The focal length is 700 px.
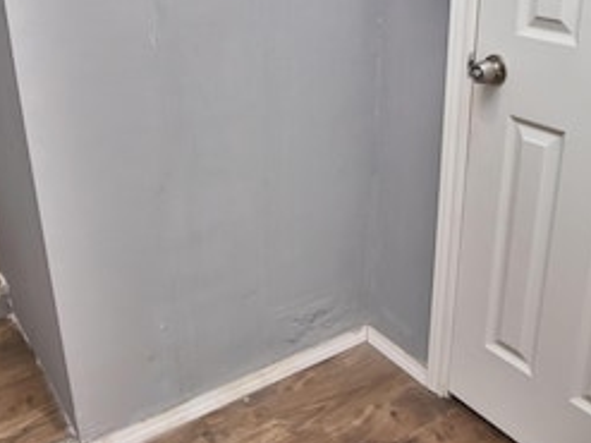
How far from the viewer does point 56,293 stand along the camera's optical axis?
5.22ft

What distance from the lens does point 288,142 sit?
70.0 inches

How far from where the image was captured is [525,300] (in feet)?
5.28

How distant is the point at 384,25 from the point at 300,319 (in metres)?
0.85

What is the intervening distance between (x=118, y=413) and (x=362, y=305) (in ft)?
2.53

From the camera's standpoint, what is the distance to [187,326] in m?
1.81

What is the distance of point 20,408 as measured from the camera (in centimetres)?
192

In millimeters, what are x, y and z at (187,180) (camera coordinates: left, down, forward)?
(255, -99, 1653)

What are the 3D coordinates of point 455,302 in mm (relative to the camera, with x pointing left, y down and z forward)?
(-407, 202, 1801)

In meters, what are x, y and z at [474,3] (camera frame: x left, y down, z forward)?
(-0.39, -0.47, 1.48)

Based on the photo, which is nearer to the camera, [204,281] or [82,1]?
[82,1]

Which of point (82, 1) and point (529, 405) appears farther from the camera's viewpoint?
point (529, 405)

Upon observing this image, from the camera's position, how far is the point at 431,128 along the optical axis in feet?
5.68

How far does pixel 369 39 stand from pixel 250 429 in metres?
1.06

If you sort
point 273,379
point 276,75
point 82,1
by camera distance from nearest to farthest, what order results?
point 82,1 → point 276,75 → point 273,379

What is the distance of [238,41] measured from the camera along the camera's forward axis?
1.59 meters

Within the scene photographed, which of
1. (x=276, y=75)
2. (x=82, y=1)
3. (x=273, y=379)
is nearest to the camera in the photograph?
(x=82, y=1)

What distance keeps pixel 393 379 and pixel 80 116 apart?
3.72ft

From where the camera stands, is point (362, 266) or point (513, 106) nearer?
point (513, 106)

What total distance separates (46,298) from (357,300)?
901mm

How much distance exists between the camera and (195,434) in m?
1.84

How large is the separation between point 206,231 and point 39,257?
0.39m

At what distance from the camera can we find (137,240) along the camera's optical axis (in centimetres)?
164
